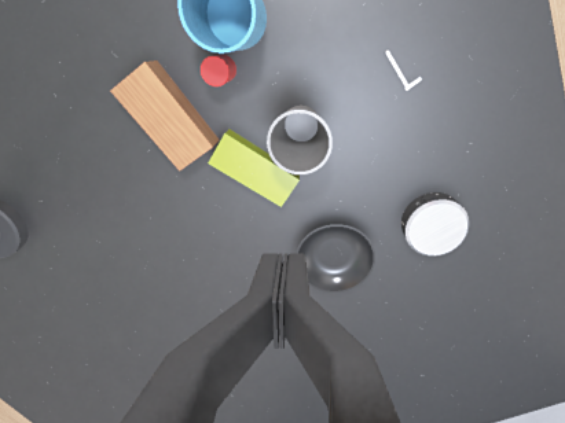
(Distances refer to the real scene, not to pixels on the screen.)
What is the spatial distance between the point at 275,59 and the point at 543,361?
2.180 feet

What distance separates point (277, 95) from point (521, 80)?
0.29 m

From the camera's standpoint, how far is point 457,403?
0.66m

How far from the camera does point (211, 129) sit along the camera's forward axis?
1.552ft

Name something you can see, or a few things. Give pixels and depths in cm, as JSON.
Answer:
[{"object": "bowl", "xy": [337, 257], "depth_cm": 53.6}, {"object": "mug", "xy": [222, 13], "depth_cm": 41.6}, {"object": "cup", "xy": [300, 140], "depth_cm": 46.8}, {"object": "can", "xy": [435, 224], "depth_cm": 46.9}, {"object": "block", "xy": [253, 168], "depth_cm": 46.4}, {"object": "cylinder", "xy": [217, 70], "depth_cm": 40.2}]

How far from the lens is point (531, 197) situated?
0.48 m

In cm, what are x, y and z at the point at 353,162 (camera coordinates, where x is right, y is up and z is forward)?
(9.5, 6.4, 47.9)

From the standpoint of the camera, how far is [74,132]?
0.49 m

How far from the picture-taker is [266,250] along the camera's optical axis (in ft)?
1.78

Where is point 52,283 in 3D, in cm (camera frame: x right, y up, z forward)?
(-35.0, -11.1, 59.3)

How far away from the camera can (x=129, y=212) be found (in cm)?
53.2

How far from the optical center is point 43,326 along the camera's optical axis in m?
0.63

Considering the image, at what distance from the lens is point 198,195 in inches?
20.24
